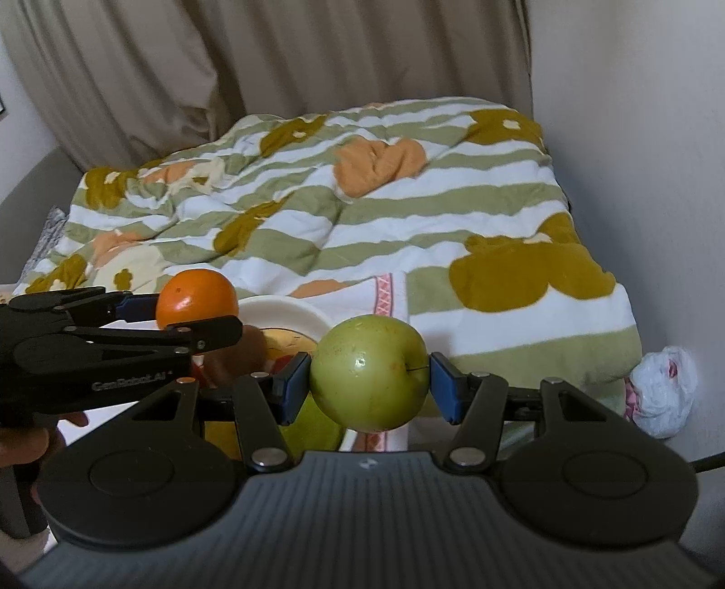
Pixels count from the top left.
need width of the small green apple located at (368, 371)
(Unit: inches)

1.8 in

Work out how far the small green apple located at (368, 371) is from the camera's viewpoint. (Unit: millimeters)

115 mm

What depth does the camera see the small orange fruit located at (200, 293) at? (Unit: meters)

0.190 m

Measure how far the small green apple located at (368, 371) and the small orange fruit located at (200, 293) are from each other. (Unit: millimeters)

129 mm

